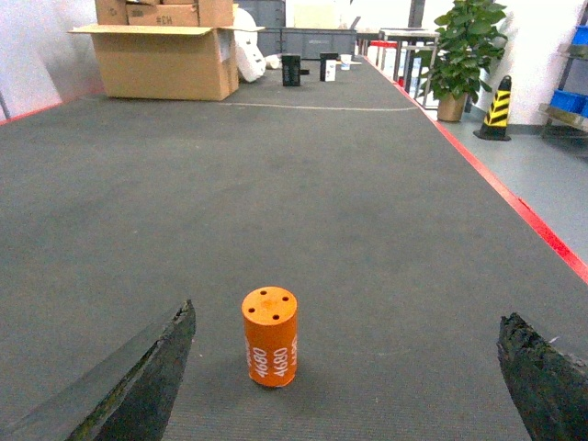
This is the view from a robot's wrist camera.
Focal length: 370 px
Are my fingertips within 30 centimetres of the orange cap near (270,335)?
Yes.
